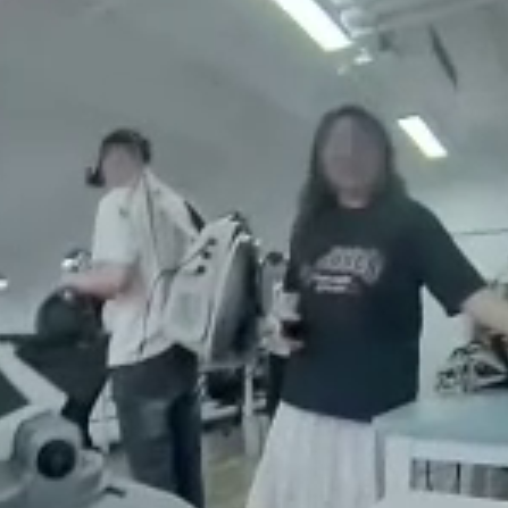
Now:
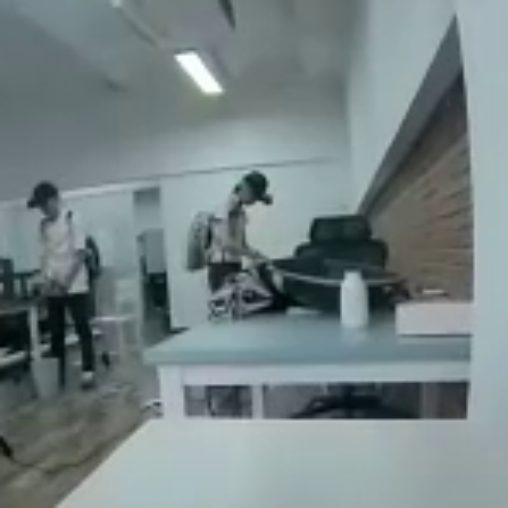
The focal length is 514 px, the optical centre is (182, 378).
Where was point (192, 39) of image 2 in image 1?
[415, 103]
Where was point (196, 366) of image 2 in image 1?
[424, 439]
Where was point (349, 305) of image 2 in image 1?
out of view
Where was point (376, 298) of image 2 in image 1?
out of view
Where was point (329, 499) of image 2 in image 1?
out of view
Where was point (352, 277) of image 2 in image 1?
out of view
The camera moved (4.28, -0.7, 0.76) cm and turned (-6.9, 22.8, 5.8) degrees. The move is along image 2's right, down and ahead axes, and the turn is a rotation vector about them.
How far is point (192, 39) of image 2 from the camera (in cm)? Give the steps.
In image 1: (415, 103)
Lens distortion: too large to triangulate
Depth by eye ≈ 372.4 cm
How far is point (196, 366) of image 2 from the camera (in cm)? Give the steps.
In image 1: (424, 439)
Lens distortion: too large to triangulate
Depth by eye ≈ 103.5 cm
